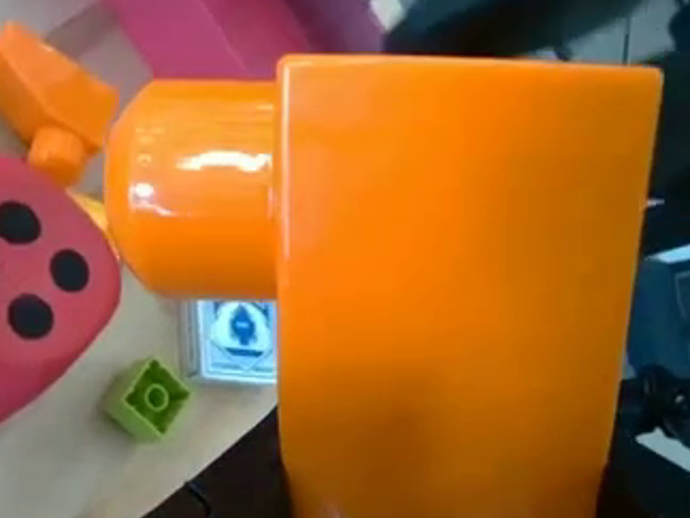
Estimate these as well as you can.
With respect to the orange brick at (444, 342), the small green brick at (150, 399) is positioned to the left in the frame.
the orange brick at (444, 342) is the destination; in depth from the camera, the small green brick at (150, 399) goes closer
